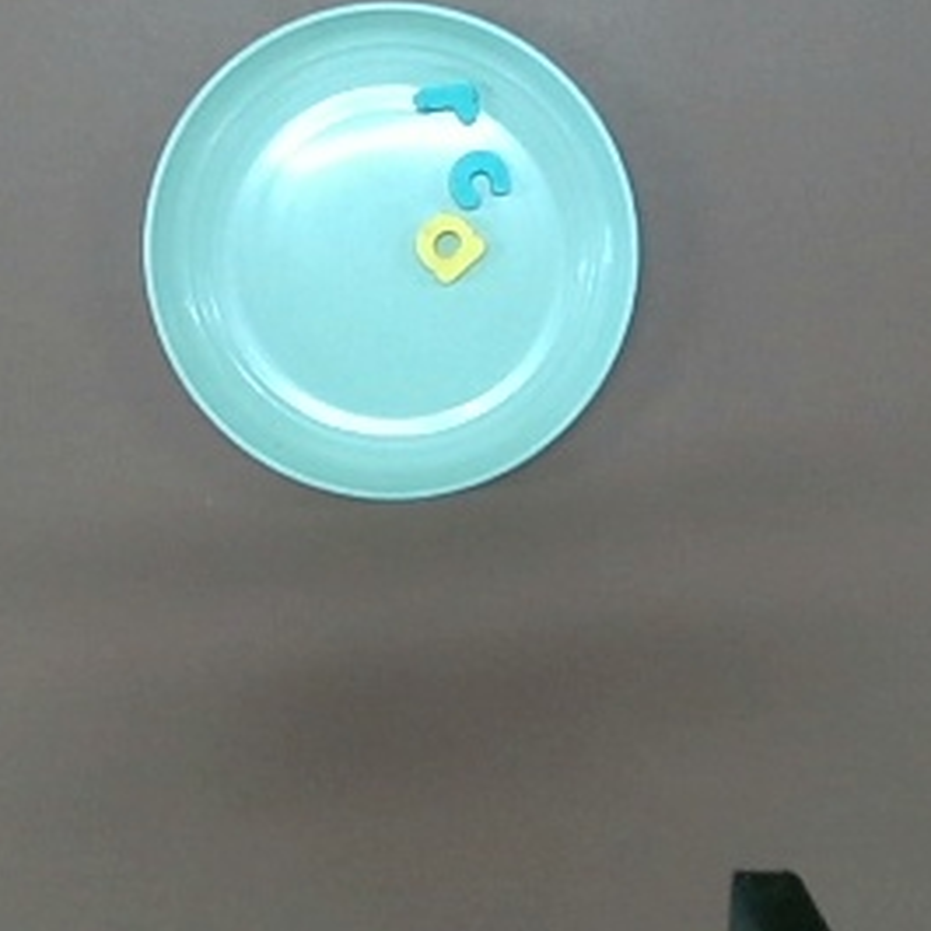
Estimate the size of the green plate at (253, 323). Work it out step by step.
True size ≈ 19.7 cm
Edges: (392, 5), (392, 498)
Apparent size = 498 − 5 = 493 px
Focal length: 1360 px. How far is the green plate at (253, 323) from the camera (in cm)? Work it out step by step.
Distance = focal length × true size / apparent size = 1360 × 19.7 / 493 = 54.3 cm
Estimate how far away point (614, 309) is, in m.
0.546
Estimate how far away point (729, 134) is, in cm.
55.5
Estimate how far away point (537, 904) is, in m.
0.600
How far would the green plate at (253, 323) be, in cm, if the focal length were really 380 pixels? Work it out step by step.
Distance = focal length × true size / apparent size = 380 × 19.7 / 493 = 15.2 cm
